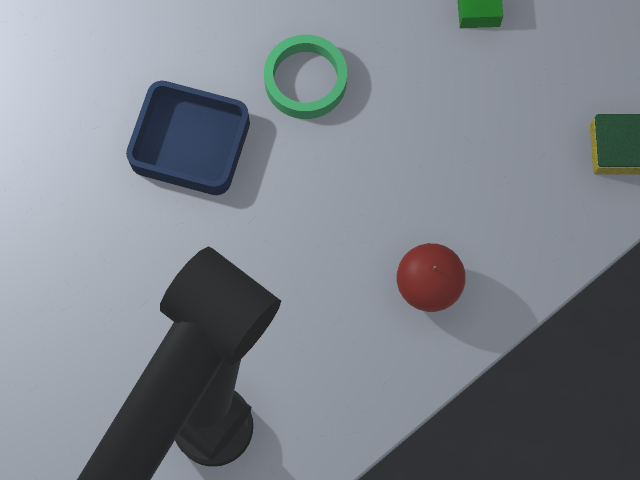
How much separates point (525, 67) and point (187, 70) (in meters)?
0.404

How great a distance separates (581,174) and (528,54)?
16.2 centimetres

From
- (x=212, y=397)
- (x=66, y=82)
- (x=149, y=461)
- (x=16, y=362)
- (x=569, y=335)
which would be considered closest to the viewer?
(x=149, y=461)

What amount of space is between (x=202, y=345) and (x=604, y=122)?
2.109 ft

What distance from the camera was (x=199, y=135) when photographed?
4.445ft

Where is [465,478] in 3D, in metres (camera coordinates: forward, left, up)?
(1.837, -0.231, -0.379)

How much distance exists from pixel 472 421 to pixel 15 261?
0.849m

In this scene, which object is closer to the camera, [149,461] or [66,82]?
[149,461]

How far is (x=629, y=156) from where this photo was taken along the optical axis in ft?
4.317

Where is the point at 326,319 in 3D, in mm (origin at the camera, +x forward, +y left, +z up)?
(1296, -7, -89)

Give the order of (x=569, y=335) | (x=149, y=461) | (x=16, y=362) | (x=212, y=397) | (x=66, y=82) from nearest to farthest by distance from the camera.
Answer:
1. (x=149, y=461)
2. (x=212, y=397)
3. (x=16, y=362)
4. (x=66, y=82)
5. (x=569, y=335)

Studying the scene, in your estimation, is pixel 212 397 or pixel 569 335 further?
pixel 569 335

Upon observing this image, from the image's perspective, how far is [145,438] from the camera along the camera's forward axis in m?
0.887

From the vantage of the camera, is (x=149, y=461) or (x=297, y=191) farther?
(x=297, y=191)

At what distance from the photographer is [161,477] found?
1247 mm

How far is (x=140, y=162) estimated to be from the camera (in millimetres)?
1315

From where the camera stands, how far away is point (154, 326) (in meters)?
1.294

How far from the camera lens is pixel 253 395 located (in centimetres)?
127.2

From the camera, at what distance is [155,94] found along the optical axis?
53.26 inches

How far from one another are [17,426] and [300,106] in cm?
47.9

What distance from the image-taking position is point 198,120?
1.360 metres

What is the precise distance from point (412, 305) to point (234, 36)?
0.398 m

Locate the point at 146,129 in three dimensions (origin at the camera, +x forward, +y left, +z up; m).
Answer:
(1.357, 0.203, 0.130)
